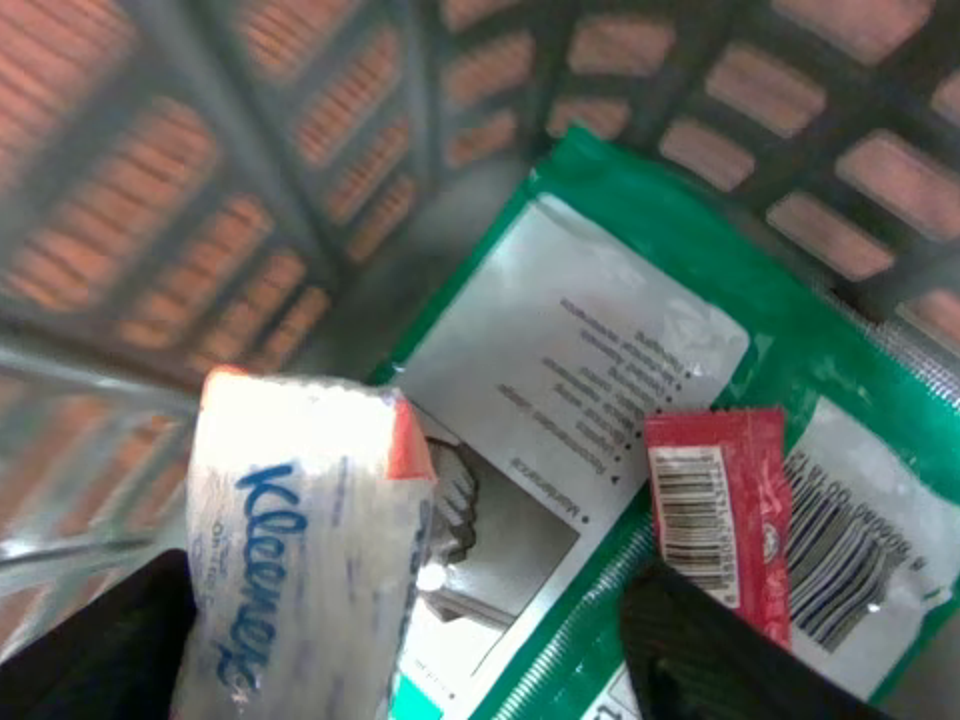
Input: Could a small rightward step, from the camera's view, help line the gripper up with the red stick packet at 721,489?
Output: yes
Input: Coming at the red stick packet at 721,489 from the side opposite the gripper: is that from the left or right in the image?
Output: right
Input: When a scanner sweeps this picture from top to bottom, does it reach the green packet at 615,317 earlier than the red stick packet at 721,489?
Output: yes
